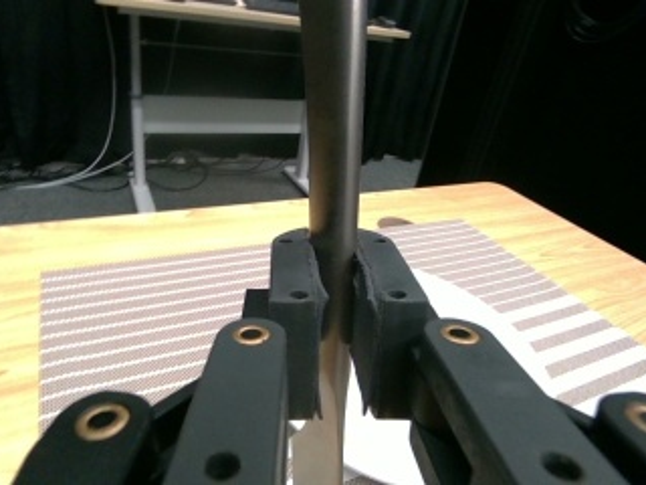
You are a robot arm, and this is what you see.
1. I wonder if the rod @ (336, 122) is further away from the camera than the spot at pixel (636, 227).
No
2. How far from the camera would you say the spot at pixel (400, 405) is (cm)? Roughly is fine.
~8 centimetres
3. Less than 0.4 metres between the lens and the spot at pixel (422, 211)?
No
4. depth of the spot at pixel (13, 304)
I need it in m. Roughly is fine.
~0.29 metres
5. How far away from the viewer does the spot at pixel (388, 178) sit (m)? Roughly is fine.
~2.33 metres
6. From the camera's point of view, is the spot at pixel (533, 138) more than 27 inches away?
Yes
